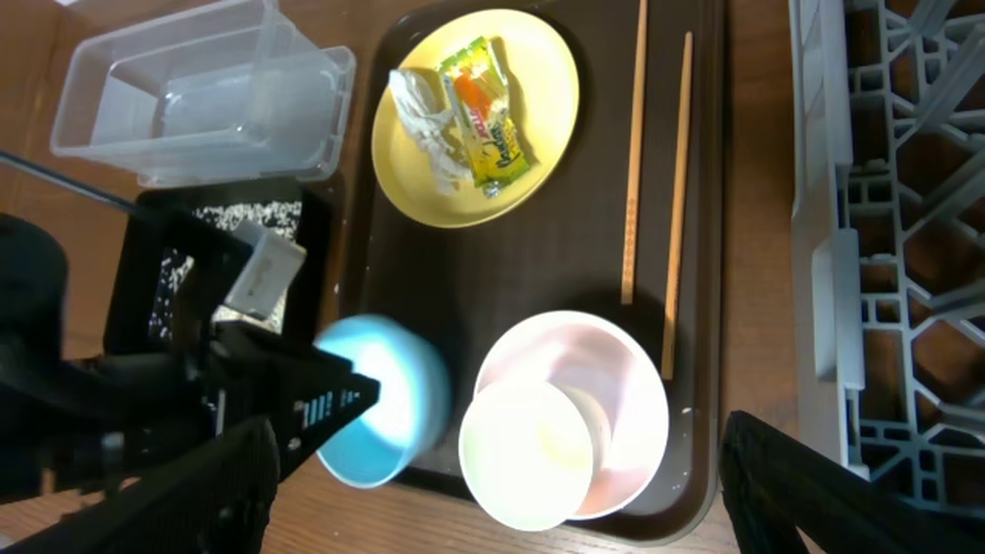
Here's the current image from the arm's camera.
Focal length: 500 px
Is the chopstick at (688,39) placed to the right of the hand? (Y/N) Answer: Y
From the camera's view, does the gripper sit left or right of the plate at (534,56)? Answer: left
